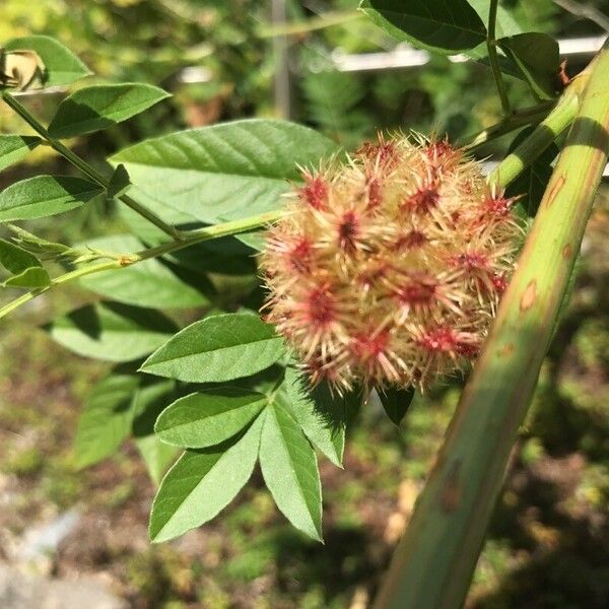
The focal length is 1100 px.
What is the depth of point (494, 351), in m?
0.108
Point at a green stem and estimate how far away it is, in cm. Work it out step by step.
Pixel: (541, 135)
Opposite edges: (496, 184), (588, 74)
Span in pixels = sqrt((588 - 496)^2 + (184 - 74)^2) = 143 px
Actual span ≈ 1.9 cm
Distance from the camera = focal length * actual span / span in pixels = 1100 * 1.9 / 143 = 14.6 cm
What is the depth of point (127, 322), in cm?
20.7
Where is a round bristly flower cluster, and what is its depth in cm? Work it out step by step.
Pixel: (389, 264)
Opposite edges: (299, 359), (480, 166)
Span in pixels = sqrt((480 - 299)^2 + (359 - 166)^2) = 265 px
Actual span ≈ 3.1 cm
Distance from the camera = focal length * actual span / span in pixels = 1100 * 3.1 / 265 = 12.9 cm
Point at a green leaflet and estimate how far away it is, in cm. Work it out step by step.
Pixel: (223, 167)
Opposite edges: (132, 178), (337, 149)
Span in pixels = sqrt((337 - 132)^2 + (178 - 149)^2) = 207 px
Actual span ≈ 3.2 cm
Distance from the camera = focal length * actual span / span in pixels = 1100 * 3.2 / 207 = 17.0 cm
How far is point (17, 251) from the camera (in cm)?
14.6
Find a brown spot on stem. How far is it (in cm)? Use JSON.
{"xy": [452, 489], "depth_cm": 9.9}
